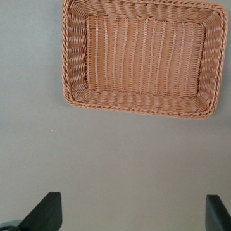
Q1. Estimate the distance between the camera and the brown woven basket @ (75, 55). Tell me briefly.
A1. Maybe 57 centimeters.

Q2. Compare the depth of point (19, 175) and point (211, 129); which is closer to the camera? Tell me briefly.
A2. Closer: point (211, 129)

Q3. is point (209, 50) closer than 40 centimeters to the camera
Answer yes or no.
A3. No.

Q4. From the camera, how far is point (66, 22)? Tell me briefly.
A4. 53 centimeters from the camera.

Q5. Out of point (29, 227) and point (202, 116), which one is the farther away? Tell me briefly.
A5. Point (202, 116), it's more distant.

